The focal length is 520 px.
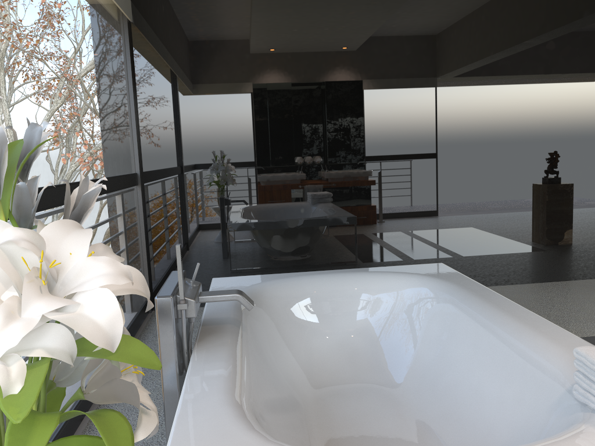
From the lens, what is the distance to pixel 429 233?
13.7ft

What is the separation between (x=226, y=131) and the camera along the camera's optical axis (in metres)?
3.94

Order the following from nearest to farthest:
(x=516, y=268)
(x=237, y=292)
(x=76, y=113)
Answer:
(x=237, y=292), (x=516, y=268), (x=76, y=113)

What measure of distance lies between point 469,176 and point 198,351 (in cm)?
305

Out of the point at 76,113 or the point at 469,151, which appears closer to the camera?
the point at 469,151

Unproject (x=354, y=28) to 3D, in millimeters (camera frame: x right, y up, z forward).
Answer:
(433, 1451, 3938)

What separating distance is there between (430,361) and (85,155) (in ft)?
33.2

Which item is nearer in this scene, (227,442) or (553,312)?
(227,442)

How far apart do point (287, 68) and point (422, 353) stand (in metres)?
2.40

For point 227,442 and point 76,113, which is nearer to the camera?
point 227,442

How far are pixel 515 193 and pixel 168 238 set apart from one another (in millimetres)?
2817

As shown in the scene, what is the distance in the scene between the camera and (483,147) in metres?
4.15

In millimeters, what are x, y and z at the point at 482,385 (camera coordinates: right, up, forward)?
(700, -636, 1949)

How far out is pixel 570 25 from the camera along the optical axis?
4104 mm

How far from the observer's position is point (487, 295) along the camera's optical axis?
2.30 m

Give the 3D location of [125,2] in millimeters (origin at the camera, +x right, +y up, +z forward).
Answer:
(-1194, 1502, 3585)

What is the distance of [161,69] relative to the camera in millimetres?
3835

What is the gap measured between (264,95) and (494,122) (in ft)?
6.08

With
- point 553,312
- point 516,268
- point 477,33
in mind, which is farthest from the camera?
point 516,268

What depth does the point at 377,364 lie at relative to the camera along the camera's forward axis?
8.54 feet

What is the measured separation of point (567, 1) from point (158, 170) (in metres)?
3.47

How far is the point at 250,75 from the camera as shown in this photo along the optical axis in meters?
3.90

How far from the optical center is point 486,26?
4.04 meters
